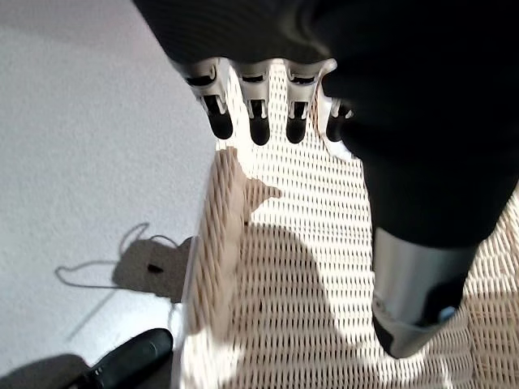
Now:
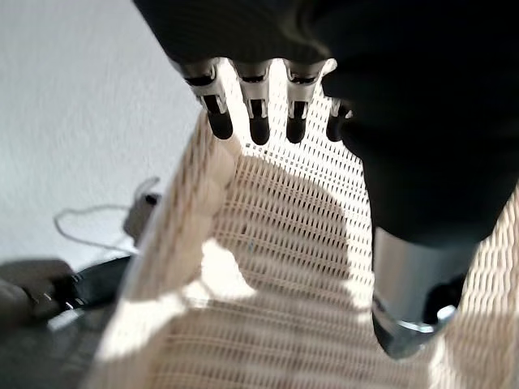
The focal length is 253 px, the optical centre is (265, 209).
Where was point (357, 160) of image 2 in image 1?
[346, 204]
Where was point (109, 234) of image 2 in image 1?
[117, 313]
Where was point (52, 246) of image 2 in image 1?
[62, 341]
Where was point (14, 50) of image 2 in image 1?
out of view
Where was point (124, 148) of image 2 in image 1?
[114, 222]
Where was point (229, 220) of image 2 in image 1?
[244, 302]
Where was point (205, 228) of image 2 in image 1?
[224, 322]
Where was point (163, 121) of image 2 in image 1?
[147, 186]
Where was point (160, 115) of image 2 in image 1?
[142, 180]
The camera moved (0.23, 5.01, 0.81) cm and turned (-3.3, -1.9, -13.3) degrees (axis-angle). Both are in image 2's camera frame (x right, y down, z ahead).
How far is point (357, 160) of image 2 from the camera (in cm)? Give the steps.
Same point in image 1: (346, 204)
Lens distortion: small
Corrected for the turn = (346, 204) rotated by (3.3, 1.9, 13.3) degrees = (356, 209)
Disparity in y = 209 − 160 = 49 px
Pixels from centre = 209 − 209 = 0 px
Depth = (focal length × move down − pixels from centre × move ahead) / disparity = (253 × 5.01 − 0 × 0.81) / 49 = (1267.53 − 0) / 49 = 1267.53 / 49 = 25.9 cm
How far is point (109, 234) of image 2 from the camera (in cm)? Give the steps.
Same point in image 1: (117, 313)
Lens distortion: small
Corrected for the turn = (117, 313) rotated by (3.3, 1.9, 13.3) degrees = (113, 260)
Disparity in y = 260 − 234 = 26 px
Pixels from centre = 260 − 209 = 51 px
Depth = (focal length × move down − pixels from centre × move ahead) / disparity = (253 × 5.01 − 51 × 0.81) / 26 = (1267.53 − 41.31) / 26 = 1226.22 / 26 = 47.2 cm
